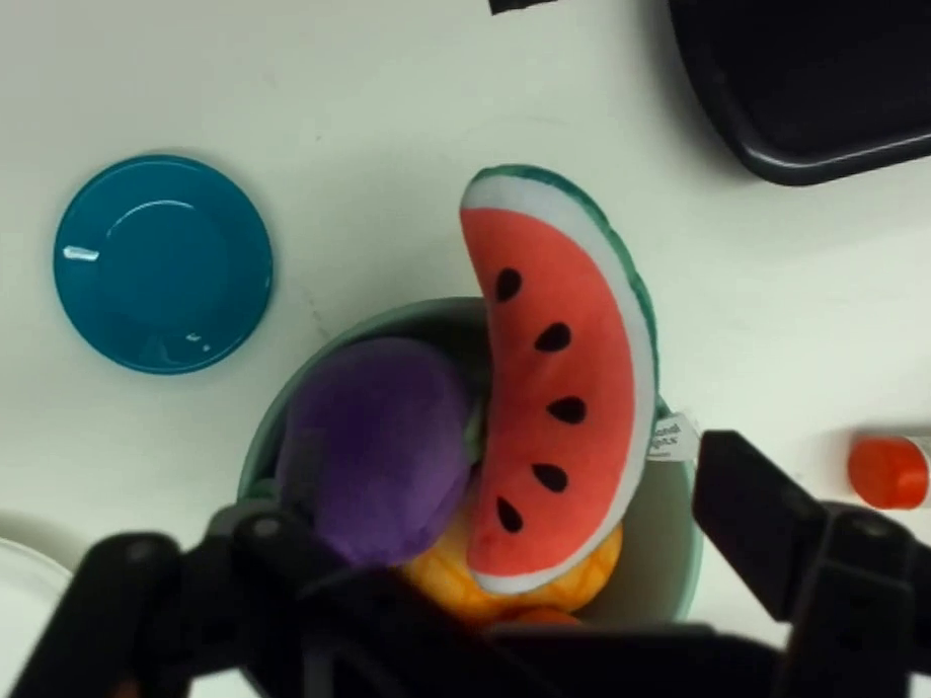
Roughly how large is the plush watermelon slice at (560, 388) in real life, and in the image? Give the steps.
Physical size ≈ 11.5 cm
Endpoints: (556, 174), (564, 572)
Apparent size = √((564 - 556)² + (572 - 174)²) = 398 px
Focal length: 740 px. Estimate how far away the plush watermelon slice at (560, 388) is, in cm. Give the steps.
Distance = focal length × physical size / apparent size = 740 × 11.5 / 398 = 21.4 cm
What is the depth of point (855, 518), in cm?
11.8
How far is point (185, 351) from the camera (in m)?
0.343
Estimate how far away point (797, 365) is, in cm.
35.2
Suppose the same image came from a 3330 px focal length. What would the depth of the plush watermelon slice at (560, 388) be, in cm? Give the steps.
Distance = focal length × physical size / apparent size = 3330 × 11.5 / 398 = 96.2 cm
